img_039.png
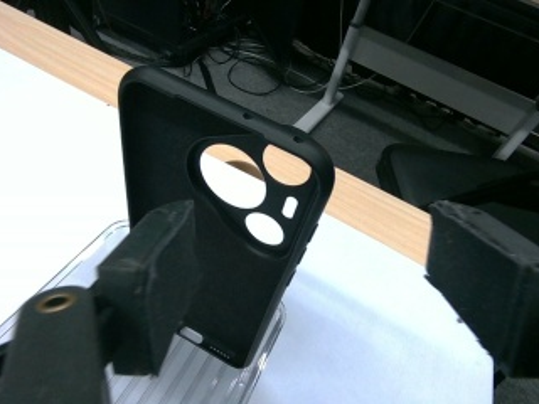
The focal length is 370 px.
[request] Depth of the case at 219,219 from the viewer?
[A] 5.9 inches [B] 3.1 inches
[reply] [A] 5.9 inches
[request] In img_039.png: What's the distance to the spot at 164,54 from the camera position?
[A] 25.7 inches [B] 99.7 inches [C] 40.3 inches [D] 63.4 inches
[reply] [D] 63.4 inches
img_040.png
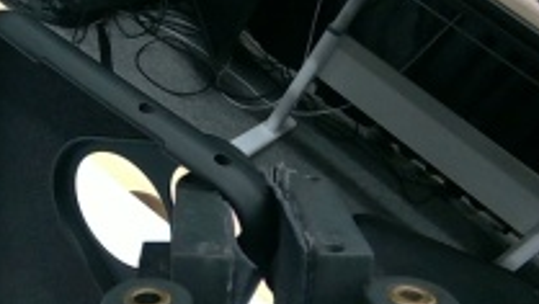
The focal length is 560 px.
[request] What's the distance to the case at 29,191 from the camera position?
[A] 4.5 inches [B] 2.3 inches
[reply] [A] 4.5 inches
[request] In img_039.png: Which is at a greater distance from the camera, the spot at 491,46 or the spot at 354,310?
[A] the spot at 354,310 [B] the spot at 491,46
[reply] [B] the spot at 491,46
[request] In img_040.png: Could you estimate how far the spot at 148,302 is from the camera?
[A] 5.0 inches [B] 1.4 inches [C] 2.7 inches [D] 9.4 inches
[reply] [C] 2.7 inches
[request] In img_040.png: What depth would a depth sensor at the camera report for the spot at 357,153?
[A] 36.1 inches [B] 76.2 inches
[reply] [B] 76.2 inches
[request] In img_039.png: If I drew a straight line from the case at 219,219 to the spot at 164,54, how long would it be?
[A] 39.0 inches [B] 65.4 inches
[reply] [B] 65.4 inches
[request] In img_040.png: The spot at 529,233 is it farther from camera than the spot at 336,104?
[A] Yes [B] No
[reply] [B] No
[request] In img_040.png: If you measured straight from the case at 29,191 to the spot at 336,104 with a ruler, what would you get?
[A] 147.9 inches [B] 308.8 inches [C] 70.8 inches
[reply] [C] 70.8 inches
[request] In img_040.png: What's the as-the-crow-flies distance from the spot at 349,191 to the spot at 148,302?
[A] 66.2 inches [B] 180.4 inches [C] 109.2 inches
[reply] [A] 66.2 inches
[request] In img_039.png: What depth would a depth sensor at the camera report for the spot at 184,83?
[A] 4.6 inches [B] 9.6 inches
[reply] [A] 4.6 inches
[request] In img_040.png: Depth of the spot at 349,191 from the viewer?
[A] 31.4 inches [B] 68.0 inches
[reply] [B] 68.0 inches
